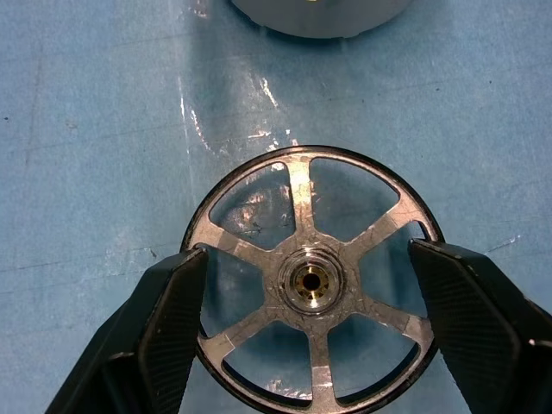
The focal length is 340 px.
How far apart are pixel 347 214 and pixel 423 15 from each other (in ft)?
0.277

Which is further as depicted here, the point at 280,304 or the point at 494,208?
the point at 494,208

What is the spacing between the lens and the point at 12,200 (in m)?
0.130

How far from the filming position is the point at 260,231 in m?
0.127

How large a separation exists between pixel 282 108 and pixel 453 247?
0.260 ft

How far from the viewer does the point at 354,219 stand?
0.127 m

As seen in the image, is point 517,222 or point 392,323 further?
point 517,222

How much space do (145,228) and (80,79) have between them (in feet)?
0.214

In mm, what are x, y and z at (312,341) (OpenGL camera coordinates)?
(10, -36, -94)

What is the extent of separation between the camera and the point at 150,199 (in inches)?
5.11

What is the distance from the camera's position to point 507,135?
5.10 inches

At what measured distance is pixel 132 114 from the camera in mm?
132

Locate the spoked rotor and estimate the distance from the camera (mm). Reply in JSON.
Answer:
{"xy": [313, 284], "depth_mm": 94}

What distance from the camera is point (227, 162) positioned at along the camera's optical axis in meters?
0.130

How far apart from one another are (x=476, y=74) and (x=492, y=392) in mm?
115

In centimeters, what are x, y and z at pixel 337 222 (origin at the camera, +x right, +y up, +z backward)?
(2.3, -0.4, -12.7)

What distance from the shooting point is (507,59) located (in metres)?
0.131
